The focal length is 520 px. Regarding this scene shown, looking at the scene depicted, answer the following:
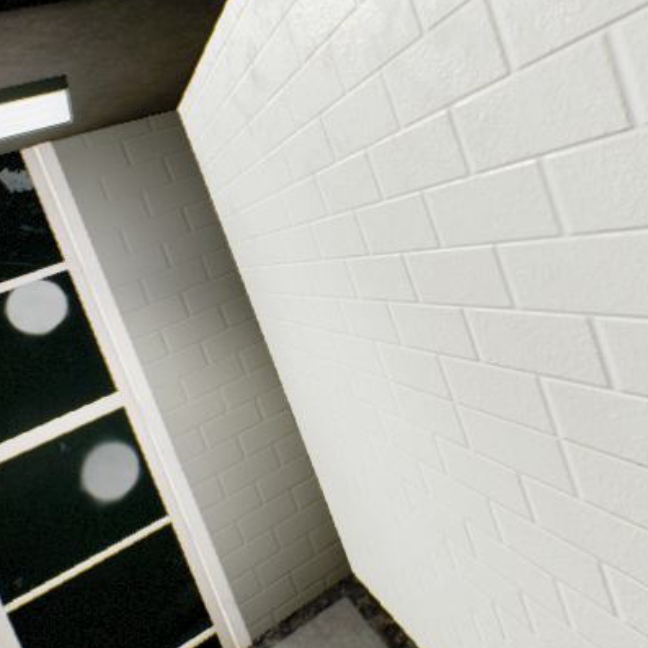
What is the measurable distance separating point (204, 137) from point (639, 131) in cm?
253

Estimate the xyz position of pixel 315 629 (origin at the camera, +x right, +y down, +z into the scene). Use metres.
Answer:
(-0.06, 1.86, 3.55)

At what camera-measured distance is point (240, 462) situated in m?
3.52

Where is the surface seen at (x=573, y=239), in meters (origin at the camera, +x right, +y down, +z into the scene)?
(0.49, -0.17, 1.02)

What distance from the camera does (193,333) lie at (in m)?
3.33

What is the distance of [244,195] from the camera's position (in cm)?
269

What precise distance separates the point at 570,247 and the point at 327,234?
1.08 metres

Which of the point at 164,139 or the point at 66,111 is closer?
the point at 66,111

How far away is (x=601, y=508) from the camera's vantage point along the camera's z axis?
1.31 metres

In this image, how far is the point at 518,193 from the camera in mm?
1086

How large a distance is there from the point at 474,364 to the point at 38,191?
9.17 ft

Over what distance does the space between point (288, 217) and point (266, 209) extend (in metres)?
0.24

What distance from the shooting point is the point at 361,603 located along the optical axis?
3620 mm

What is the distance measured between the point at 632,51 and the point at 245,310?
2.88 m

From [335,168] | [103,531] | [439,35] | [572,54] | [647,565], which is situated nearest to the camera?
[572,54]

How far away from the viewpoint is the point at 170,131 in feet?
10.3

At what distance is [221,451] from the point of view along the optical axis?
3.47m

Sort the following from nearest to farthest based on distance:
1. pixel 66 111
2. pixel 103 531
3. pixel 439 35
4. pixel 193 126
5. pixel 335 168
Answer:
pixel 439 35
pixel 335 168
pixel 66 111
pixel 193 126
pixel 103 531

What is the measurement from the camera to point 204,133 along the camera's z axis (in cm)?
286

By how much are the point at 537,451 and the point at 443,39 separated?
1.04 meters

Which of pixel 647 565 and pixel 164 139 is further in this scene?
pixel 164 139

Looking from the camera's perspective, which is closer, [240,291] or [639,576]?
[639,576]

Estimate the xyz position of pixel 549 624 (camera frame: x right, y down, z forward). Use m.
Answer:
(0.69, 0.90, 1.77)
